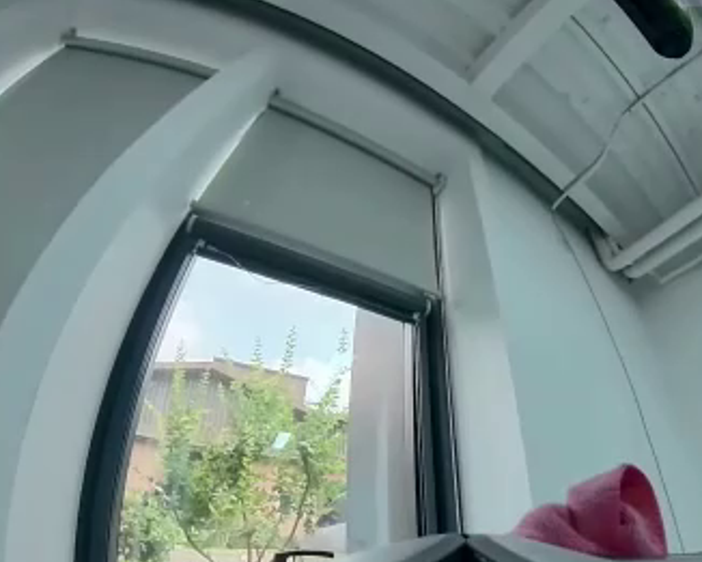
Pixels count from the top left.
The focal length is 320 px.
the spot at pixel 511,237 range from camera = 104.9 cm
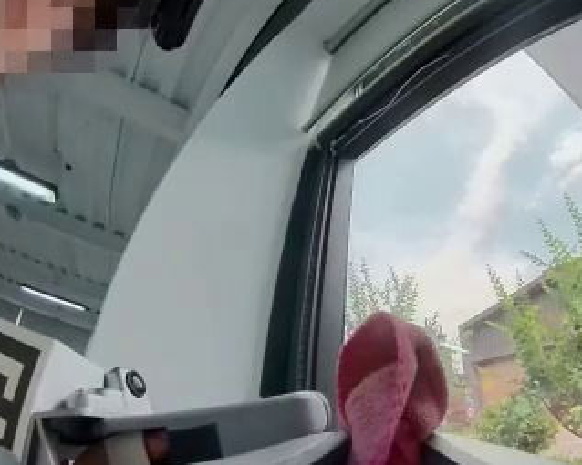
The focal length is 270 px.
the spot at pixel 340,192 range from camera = 64.4 cm
